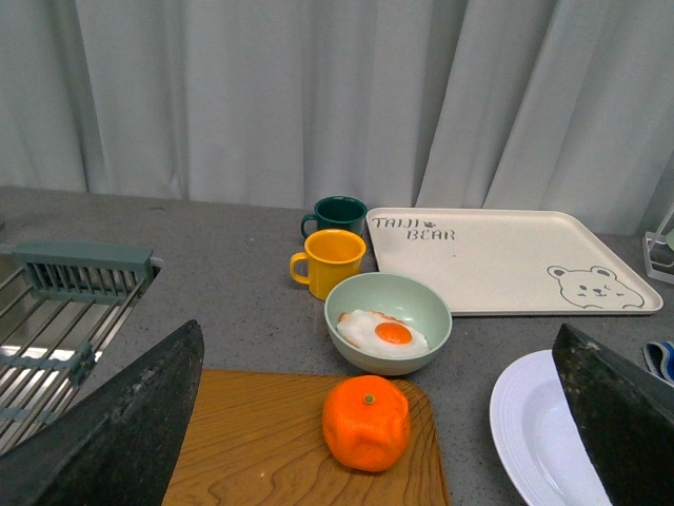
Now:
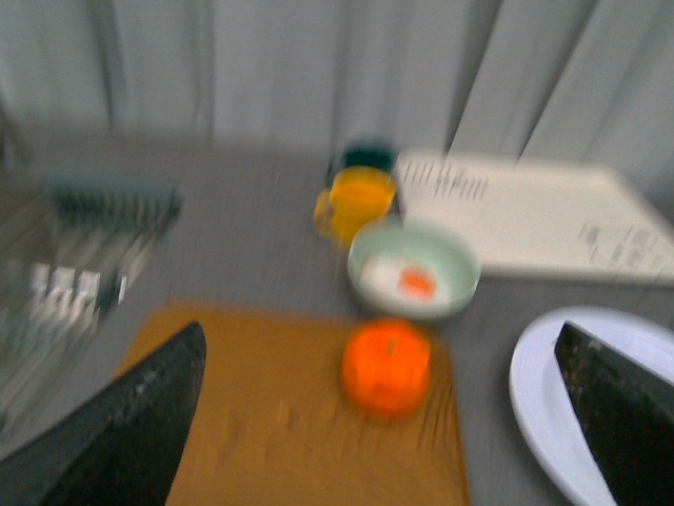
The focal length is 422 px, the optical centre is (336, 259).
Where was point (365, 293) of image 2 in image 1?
[342, 349]
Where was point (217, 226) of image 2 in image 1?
[193, 291]
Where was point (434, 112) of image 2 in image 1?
[398, 169]
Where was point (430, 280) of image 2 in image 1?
[405, 330]
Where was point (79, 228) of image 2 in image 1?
[53, 302]
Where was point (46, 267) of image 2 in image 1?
[16, 349]
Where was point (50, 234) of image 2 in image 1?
[22, 310]
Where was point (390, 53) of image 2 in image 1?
[351, 118]
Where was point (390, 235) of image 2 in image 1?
[363, 289]
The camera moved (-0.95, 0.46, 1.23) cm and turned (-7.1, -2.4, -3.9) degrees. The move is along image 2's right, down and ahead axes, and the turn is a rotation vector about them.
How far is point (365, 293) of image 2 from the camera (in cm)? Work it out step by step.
Match in image 1: (342, 349)
Lens distortion: small
With the camera's turn undone = (342, 349) rotated by (7.1, 2.4, 3.9) degrees = (355, 296)
Parallax in x = 355 - 365 = -10 px
Pixels from centre = 355 - 336 = 19 px
Depth = (focal length * move right - pixels from centre * move ahead) / parallax = (422 * (-0.95) - 19 * 1.23) / (-10) = (-400.9 - 23.37) / (-10) = -424.27 / (-10) = 42.4 cm
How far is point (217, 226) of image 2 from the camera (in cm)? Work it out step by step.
Match in image 1: (193, 291)
Lens distortion: small
With the camera's turn undone = (193, 291) rotated by (7.1, 2.4, 3.9) degrees = (212, 230)
Parallax in x = 212 - 217 = -5 px, too small to triangulate
Depth ~ 55.9 cm
